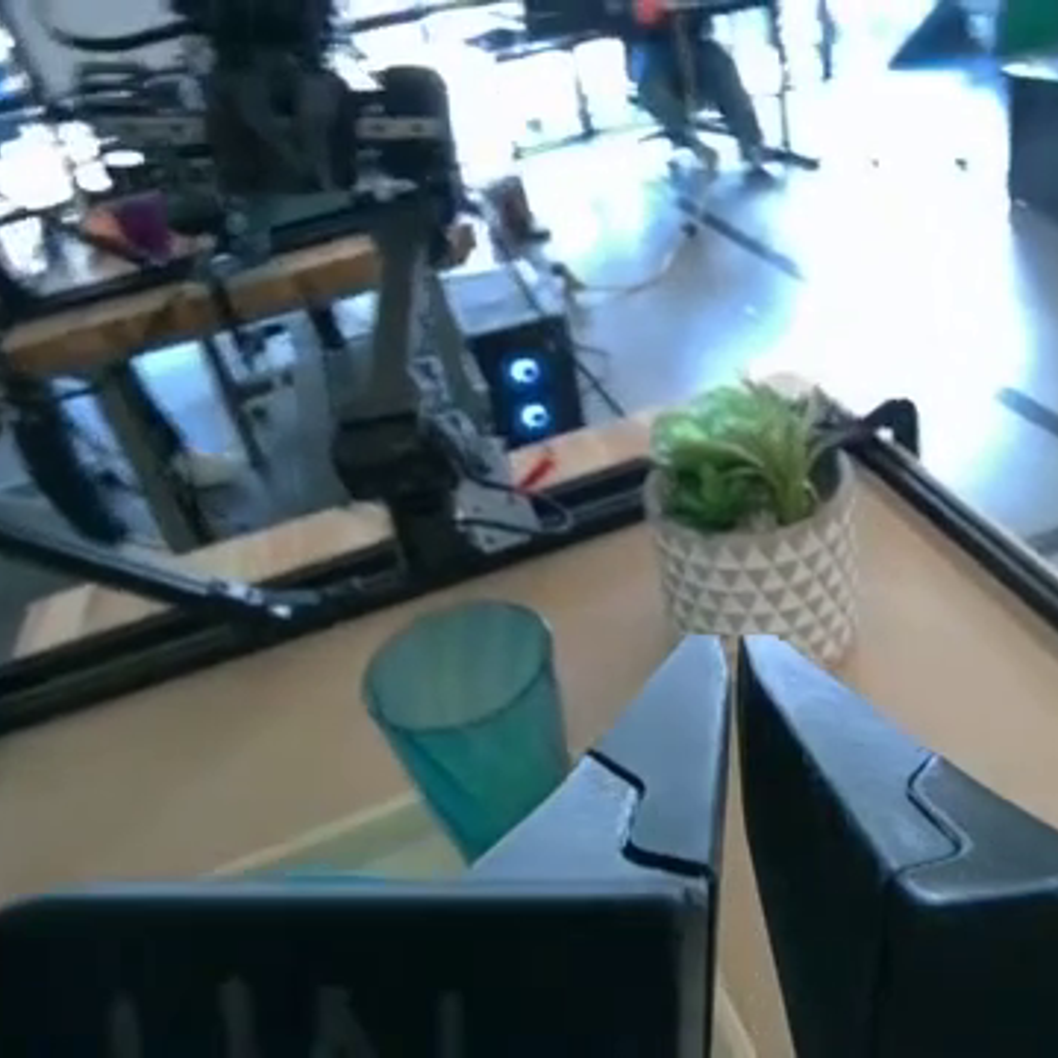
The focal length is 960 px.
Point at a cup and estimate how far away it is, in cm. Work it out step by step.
Location: (462, 674)
Opposite edges: (403, 765), (553, 673)
Apparent size = √((553 - 403)² + (765 - 673)²) = 176 px
Physical size ≈ 8.0 cm
Depth = focal length × physical size / apparent size = 960 × 8.0 / 176 = 43.6 cm
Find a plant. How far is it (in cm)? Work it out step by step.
Location: (742, 445)
Opposite edges: (657, 463), (830, 451)
Apparent size = √((830 - 657)² + (463 - 451)²) = 173 px
Physical size ≈ 10.9 cm
Depth = focal length × physical size / apparent size = 960 × 10.9 / 173 = 60.5 cm
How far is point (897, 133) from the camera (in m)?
4.962
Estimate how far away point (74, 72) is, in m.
0.458
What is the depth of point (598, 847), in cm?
6.2
